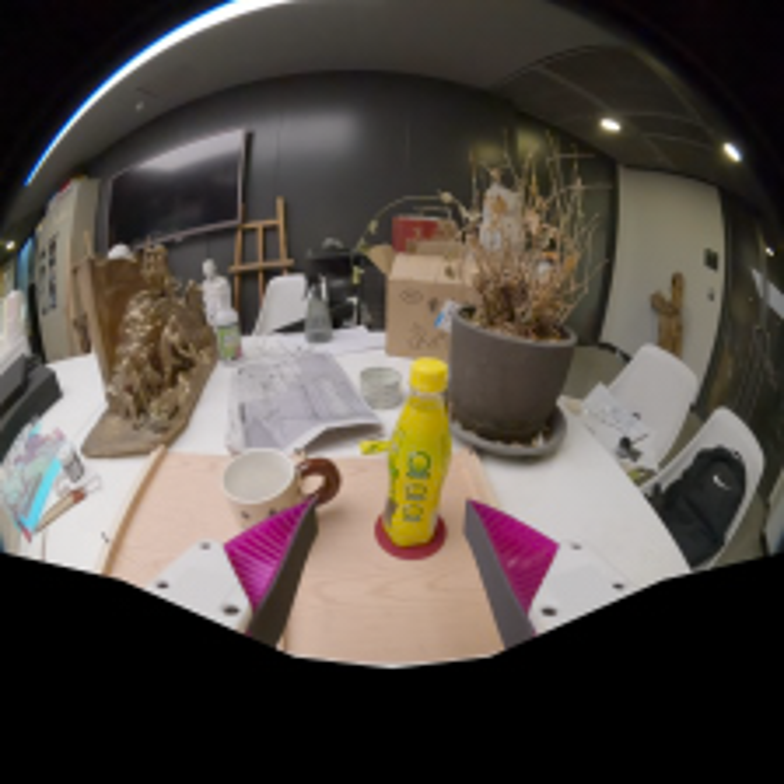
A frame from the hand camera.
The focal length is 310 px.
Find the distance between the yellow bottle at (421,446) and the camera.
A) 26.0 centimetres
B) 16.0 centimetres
A) 26.0 centimetres

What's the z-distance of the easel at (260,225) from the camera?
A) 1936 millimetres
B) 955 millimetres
A) 1936 millimetres

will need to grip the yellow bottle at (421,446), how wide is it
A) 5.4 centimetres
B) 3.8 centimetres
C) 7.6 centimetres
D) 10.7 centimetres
A) 5.4 centimetres

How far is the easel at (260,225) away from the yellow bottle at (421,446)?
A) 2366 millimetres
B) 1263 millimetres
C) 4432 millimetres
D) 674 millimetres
A) 2366 millimetres

